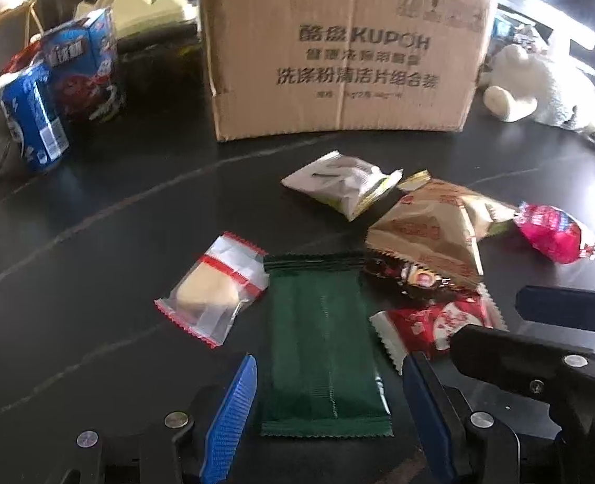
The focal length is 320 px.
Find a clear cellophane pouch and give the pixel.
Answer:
(213,287)

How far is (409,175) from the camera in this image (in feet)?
0.763

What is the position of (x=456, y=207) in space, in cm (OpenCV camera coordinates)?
(7.9, -1.9, 14.7)

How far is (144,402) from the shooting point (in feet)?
0.408

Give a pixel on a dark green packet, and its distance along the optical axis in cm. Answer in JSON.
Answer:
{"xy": [323, 345], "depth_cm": 13.5}

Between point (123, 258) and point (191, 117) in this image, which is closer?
point (123, 258)

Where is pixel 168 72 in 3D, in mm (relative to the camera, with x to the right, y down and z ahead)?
(-155, -203, 323)

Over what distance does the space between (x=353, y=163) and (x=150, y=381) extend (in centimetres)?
17.0

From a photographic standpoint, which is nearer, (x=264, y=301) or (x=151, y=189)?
(x=264, y=301)

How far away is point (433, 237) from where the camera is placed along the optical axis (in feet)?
0.504

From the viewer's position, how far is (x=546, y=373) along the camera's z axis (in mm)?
63

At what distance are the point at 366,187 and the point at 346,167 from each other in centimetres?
2.4

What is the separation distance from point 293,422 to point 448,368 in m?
0.079

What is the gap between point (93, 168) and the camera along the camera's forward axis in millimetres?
251

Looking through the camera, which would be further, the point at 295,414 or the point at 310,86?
the point at 310,86

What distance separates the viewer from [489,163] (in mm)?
255

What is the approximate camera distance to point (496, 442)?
55 millimetres

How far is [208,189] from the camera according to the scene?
0.221 m

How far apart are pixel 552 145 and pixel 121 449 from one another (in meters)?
0.486
